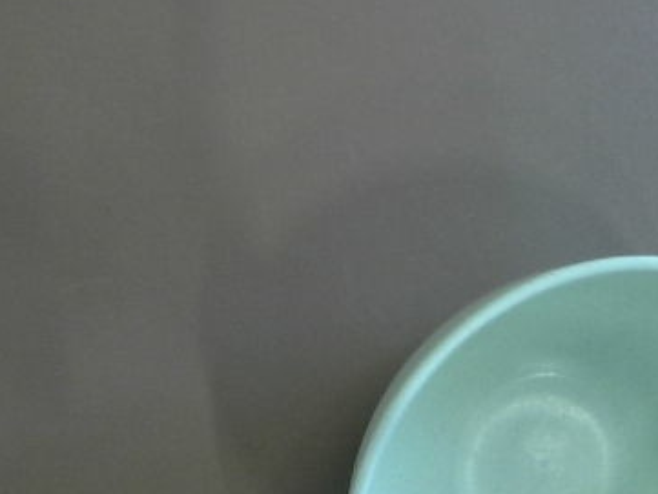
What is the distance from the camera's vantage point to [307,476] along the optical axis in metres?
0.249

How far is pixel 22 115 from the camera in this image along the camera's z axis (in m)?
0.228

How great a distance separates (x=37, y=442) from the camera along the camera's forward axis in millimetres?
238

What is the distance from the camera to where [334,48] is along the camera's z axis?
0.780 feet

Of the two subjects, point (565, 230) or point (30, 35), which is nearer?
point (30, 35)

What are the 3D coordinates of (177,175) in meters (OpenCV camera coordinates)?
(-0.042, -0.020, 0.236)

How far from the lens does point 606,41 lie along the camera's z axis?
24.8 cm

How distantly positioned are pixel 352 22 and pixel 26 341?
0.414 ft

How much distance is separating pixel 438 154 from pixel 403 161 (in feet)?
0.034

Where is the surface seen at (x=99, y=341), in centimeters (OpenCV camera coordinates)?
(-6.3, 2.6, 23.7)

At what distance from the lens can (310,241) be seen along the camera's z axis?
0.796 feet

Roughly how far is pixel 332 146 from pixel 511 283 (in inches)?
2.63

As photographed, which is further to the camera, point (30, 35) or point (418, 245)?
point (418, 245)

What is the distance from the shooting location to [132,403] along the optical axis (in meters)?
0.240

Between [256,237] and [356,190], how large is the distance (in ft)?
0.104

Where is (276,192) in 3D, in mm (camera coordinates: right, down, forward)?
(-15, -16, 240)

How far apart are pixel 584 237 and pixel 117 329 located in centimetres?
13.8

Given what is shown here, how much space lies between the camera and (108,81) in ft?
0.756

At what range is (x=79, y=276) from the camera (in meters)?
0.235

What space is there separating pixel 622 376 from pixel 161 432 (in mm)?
132
